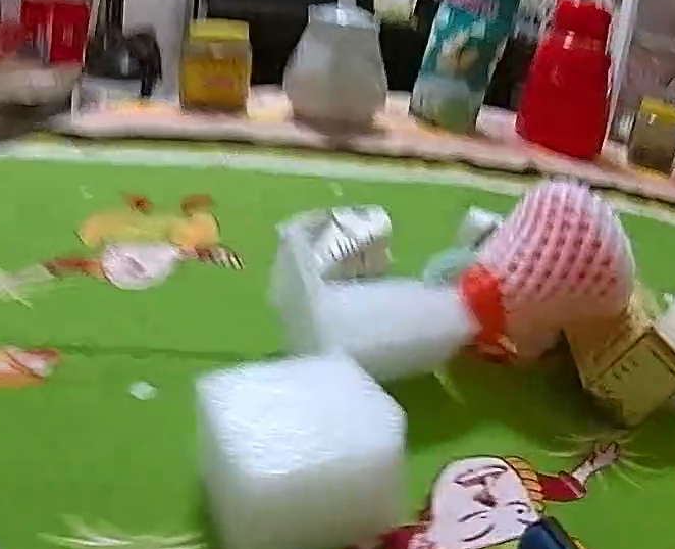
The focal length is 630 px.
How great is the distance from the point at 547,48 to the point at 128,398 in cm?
80.9

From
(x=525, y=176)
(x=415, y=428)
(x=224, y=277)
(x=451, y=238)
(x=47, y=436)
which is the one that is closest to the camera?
(x=47, y=436)

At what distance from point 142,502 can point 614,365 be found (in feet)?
0.790

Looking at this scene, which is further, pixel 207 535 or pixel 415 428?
pixel 415 428

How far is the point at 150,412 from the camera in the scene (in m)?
0.275

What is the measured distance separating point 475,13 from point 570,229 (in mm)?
608

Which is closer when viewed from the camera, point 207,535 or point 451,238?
point 207,535

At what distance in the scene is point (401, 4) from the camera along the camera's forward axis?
7.763 feet

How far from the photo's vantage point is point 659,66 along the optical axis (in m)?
3.131

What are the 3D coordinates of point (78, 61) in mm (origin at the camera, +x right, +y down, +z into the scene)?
(-1103, -966, 2492)

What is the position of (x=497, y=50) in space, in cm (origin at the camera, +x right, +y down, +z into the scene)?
(22.4, -31.1, 81.3)

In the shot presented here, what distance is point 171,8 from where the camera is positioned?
96.84 inches

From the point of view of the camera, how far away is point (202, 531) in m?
0.220

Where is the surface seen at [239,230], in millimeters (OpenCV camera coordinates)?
(-73, -34, 464)

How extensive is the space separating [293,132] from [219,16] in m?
1.622

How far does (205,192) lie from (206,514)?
342mm

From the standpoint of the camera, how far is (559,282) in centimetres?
30.0

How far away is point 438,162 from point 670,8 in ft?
11.295

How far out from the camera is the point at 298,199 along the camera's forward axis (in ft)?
1.758

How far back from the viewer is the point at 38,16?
2.399 meters

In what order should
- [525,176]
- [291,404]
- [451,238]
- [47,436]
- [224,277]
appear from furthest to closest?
1. [525,176]
2. [451,238]
3. [224,277]
4. [47,436]
5. [291,404]

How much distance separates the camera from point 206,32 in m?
0.730

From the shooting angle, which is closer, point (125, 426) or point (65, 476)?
point (65, 476)
